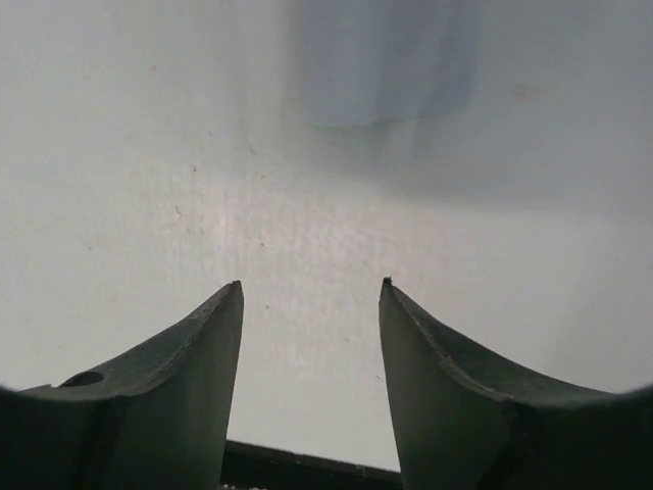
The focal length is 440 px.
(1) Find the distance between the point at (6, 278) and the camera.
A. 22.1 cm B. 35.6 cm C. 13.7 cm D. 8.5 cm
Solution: A
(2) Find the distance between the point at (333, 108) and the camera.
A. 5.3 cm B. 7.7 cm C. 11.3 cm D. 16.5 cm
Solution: D
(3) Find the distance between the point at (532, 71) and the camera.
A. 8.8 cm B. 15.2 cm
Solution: B
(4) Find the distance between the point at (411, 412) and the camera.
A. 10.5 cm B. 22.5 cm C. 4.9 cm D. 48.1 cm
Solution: A
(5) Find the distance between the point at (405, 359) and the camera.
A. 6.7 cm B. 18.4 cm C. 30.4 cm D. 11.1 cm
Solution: D
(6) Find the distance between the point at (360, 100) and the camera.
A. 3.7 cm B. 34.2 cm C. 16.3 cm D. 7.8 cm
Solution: C
